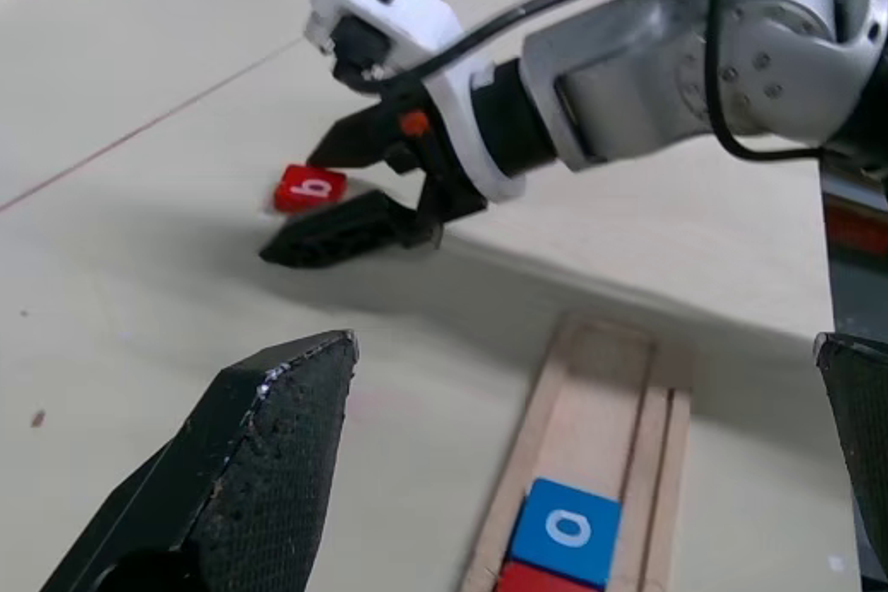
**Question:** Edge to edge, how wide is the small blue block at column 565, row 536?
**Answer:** Just about 3.1 cm.

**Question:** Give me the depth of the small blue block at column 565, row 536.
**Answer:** About 21.5 cm from the camera.

